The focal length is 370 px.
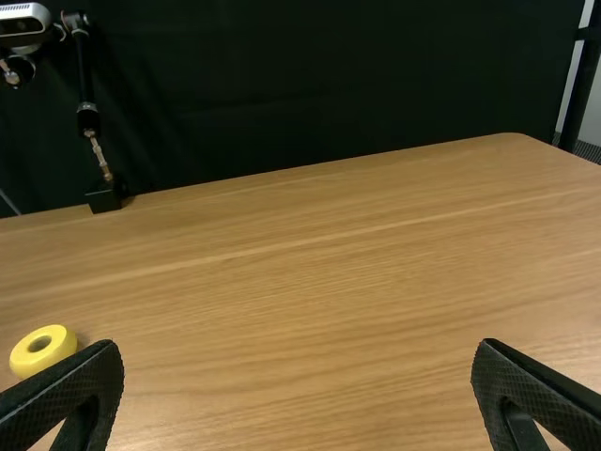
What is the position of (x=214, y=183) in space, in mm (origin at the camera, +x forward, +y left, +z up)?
(611, 133, 73)

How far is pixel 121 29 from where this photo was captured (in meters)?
0.62

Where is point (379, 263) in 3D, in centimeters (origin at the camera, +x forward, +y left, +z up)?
(37.3, -8.7, -3.7)

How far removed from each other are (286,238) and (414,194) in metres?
0.19

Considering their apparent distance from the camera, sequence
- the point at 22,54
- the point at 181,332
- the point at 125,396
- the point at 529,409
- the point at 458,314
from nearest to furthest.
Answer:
the point at 529,409 < the point at 125,396 < the point at 458,314 < the point at 181,332 < the point at 22,54

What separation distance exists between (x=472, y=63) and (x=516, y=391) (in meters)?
0.77

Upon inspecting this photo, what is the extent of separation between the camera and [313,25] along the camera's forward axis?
0.64m

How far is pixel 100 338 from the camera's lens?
0.33 metres

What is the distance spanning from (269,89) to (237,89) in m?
0.06

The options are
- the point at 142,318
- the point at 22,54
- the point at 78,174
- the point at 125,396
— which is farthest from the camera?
the point at 78,174

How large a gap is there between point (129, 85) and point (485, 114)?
2.311 feet

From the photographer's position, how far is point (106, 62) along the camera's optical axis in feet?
2.10

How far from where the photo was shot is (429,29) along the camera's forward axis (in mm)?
661

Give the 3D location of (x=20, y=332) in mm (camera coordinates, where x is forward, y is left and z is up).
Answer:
(351, 267, -102)

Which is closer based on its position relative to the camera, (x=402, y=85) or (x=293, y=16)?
(x=293, y=16)

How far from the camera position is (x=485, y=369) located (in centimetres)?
8.7

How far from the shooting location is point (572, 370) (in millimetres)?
246

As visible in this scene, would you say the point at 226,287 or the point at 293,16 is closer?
the point at 226,287

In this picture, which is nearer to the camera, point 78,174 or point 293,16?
point 293,16

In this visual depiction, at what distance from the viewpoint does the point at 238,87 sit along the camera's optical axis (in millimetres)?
681

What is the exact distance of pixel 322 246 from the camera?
41.2 cm

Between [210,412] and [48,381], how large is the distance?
20.9cm

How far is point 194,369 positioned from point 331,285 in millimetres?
143
